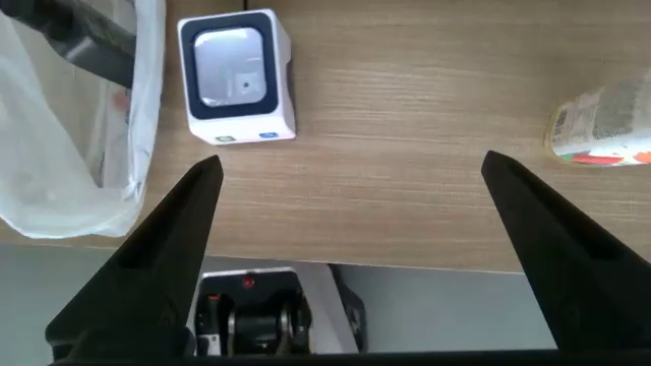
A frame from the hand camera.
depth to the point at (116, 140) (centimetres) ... 35.9
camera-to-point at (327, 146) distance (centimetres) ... 35.1
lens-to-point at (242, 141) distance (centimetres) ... 34.0
